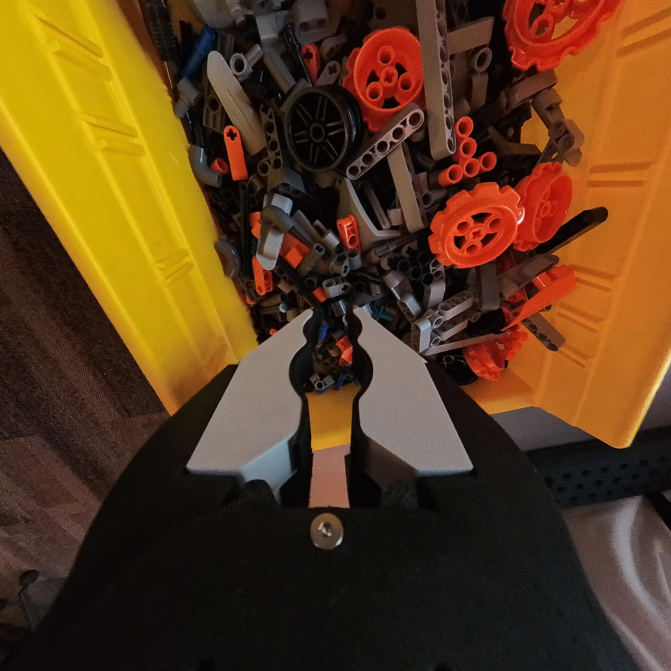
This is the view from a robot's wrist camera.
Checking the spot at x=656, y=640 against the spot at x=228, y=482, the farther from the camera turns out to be the spot at x=656, y=640.
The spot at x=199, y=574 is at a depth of 1.8 inches.
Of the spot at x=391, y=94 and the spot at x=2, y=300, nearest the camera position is the spot at x=391, y=94.
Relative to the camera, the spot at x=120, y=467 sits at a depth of 47.7 inches.
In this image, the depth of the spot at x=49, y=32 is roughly 3.1 inches.
